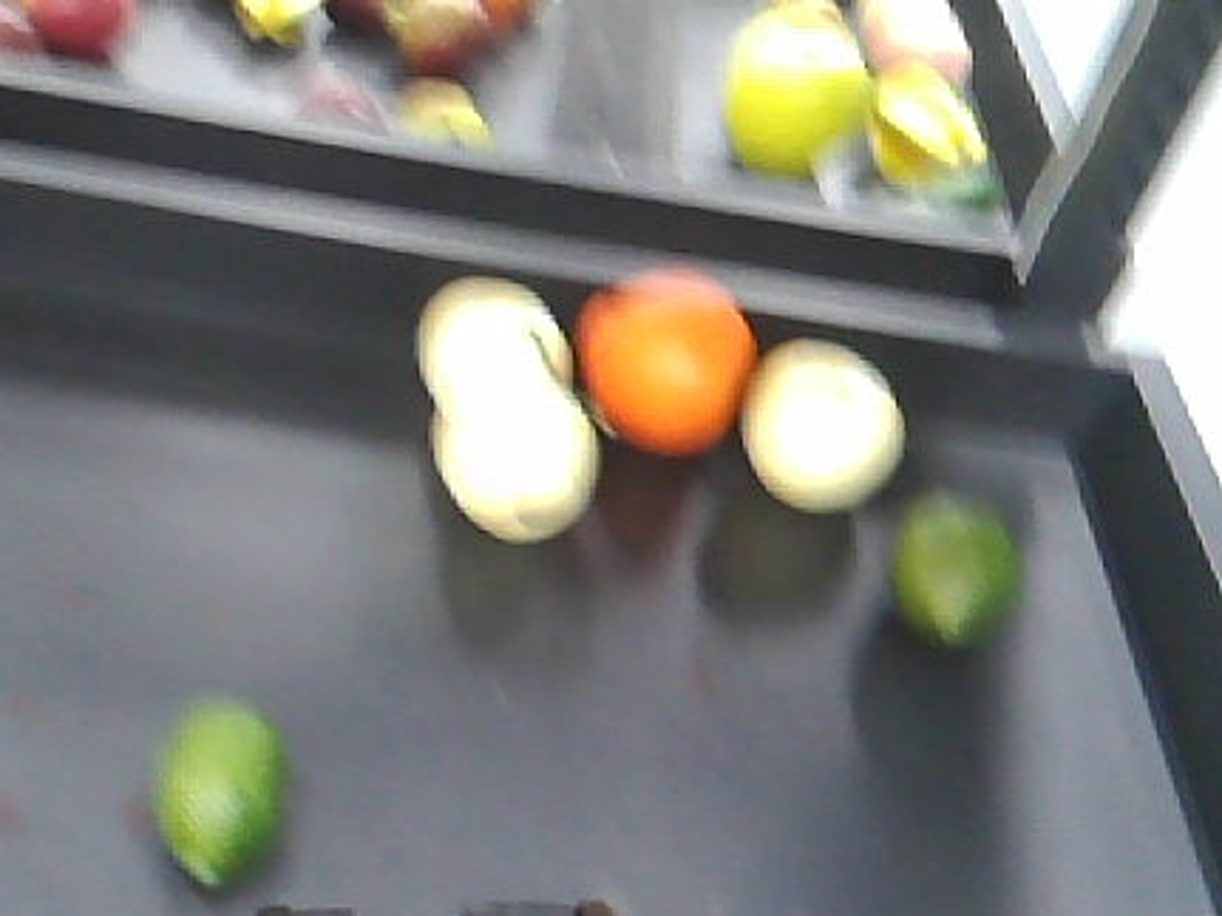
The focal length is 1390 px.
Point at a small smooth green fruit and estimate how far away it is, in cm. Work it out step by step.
Position in the image: (222, 772)
Edges: (157, 792), (284, 792)
Apparent size = 284 - 157 = 127 px
Physical size ≈ 5.1 cm
Depth = focal length · physical size / apparent size = 1390 · 5.1 / 127 = 55.8 cm
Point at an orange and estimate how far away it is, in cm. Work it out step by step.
Position in the image: (664, 338)
Edges: (589, 393), (751, 333)
Apparent size = √((751 - 589)² + (393 - 333)²) = 173 px
Physical size ≈ 9.6 cm
Depth = focal length · physical size / apparent size = 1390 · 9.6 / 173 = 77.1 cm
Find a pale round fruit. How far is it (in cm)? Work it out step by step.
Position in the image: (820, 412)
Edges: (744, 426), (903, 426)
Apparent size = 903 - 744 = 159 px
Physical size ≈ 8.5 cm
Depth = focal length · physical size / apparent size = 1390 · 8.5 / 159 = 74.3 cm
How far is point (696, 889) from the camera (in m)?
0.60
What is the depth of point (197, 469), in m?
0.77
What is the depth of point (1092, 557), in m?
0.79
